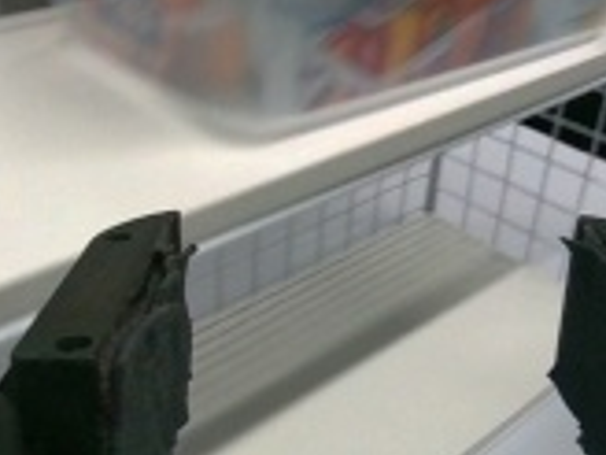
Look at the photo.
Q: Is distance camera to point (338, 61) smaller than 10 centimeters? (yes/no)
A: no
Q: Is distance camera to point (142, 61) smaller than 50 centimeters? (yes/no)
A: yes
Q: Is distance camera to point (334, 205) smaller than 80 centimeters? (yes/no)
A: yes
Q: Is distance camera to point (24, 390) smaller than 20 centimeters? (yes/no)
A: yes
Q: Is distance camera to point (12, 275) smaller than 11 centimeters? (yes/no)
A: no
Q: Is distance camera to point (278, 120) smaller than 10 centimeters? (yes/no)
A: no
